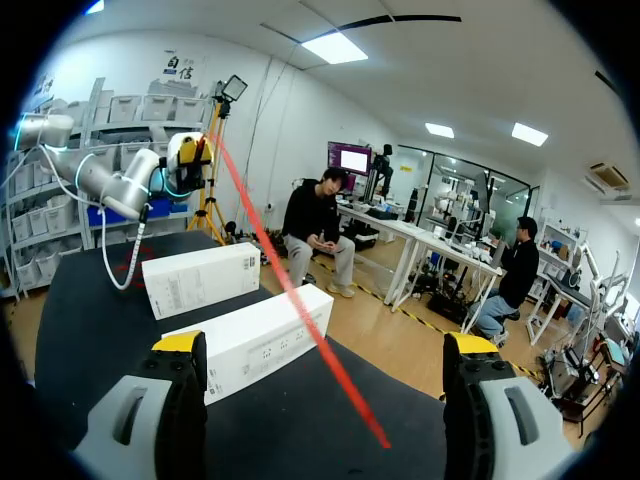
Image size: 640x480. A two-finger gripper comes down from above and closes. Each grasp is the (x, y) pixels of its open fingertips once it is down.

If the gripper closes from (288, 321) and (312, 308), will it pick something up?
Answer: Yes

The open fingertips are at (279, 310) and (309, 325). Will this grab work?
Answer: No

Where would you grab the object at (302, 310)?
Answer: [[285, 305], [314, 320]]

